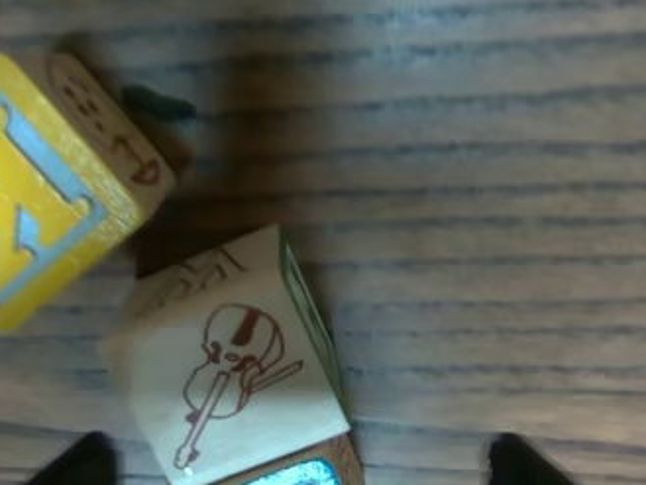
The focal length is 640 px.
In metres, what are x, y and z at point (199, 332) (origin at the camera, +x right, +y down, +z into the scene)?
(-0.019, 0.014, 0.095)

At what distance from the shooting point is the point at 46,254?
0.289ft

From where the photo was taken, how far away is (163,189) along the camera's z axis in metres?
0.103

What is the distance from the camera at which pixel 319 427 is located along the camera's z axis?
3.91 inches

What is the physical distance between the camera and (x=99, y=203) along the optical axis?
87 mm

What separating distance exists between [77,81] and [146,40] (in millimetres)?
16

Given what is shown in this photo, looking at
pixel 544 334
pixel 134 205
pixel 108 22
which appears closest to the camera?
pixel 134 205

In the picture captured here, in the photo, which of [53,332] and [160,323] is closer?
[160,323]

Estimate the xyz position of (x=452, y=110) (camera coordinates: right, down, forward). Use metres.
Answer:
(0.023, -0.024, 0.117)

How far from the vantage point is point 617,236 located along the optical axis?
0.415 ft

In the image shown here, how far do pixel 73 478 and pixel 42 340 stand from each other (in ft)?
0.178

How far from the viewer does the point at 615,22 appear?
4.54 inches

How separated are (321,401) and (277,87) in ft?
0.181

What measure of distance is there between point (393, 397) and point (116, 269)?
6.1 centimetres

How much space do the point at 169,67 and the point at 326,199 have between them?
0.121 feet

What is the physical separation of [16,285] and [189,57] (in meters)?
0.049

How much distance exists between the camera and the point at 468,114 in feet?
0.387

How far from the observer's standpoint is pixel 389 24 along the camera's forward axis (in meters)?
0.113

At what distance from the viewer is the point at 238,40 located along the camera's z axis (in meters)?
0.111

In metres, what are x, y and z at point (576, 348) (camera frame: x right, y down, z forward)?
(0.052, 0.022, 0.133)

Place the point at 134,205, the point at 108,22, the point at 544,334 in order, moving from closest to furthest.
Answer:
the point at 134,205, the point at 108,22, the point at 544,334

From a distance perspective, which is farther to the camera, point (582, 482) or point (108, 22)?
point (582, 482)

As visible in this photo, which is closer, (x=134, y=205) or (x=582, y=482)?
(x=134, y=205)
